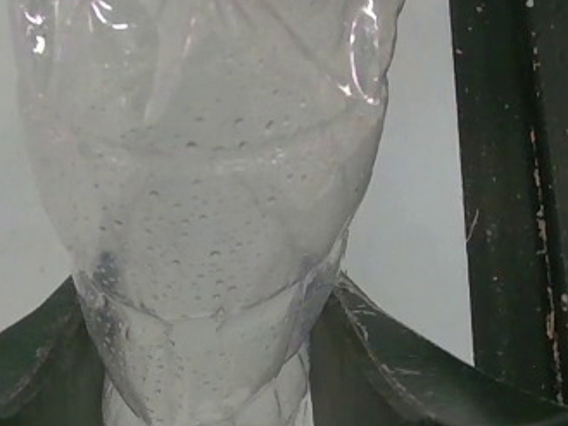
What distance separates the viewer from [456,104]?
30.6cm

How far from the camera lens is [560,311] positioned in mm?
265

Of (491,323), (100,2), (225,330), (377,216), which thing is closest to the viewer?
(100,2)

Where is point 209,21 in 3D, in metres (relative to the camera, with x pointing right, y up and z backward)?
(-0.009, 0.023, -0.079)

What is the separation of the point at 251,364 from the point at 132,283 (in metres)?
0.027

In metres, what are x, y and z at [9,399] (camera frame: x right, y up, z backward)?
(-0.031, -0.021, -0.074)

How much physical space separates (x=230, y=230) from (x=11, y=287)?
0.894 ft

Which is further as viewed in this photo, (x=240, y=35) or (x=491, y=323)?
(x=491, y=323)

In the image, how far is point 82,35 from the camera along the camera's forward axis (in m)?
0.079

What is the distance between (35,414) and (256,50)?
0.169ft

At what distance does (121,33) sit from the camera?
0.079 meters

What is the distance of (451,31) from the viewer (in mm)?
318

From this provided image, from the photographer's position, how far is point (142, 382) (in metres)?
0.110

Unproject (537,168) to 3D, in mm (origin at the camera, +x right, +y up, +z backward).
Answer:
(104, 19, -288)

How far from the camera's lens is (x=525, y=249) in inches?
10.86

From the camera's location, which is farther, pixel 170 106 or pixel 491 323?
pixel 491 323

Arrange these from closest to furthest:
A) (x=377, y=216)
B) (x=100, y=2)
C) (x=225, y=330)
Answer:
(x=100, y=2), (x=225, y=330), (x=377, y=216)

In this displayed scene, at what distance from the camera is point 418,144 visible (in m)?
0.303

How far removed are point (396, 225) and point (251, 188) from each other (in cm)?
20.9

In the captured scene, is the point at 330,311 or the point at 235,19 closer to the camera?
the point at 235,19

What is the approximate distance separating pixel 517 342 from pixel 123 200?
214 mm

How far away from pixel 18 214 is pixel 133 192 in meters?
0.283

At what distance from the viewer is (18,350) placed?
0.297 ft
